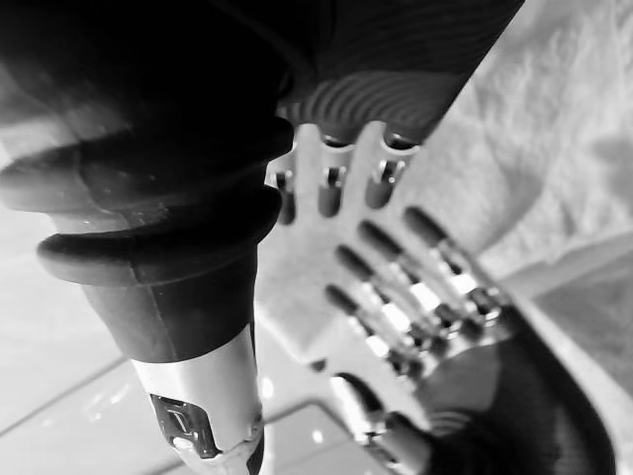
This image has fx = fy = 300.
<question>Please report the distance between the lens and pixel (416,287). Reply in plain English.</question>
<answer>Pixel (416,287) lies at roughly 225 mm from the camera.</answer>
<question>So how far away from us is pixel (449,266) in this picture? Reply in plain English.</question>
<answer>The estimated depth of pixel (449,266) from the camera is 217 mm.</answer>
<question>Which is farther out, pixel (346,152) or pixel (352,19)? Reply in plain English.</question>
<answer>In terms of distance to the camera, between pixel (346,152) and pixel (352,19) the larger belongs to pixel (346,152).</answer>
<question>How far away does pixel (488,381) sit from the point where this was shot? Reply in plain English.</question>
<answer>Along the camera's viewing axis, pixel (488,381) is 190 mm out.</answer>
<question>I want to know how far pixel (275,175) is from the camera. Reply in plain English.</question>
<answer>The picture puts pixel (275,175) at a depth of 144 mm.</answer>
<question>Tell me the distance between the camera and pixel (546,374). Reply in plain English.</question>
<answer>The depth at pixel (546,374) is 181 mm.</answer>
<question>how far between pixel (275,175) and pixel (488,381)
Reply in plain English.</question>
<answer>The Euclidean distance from pixel (275,175) to pixel (488,381) measures 184 mm.</answer>
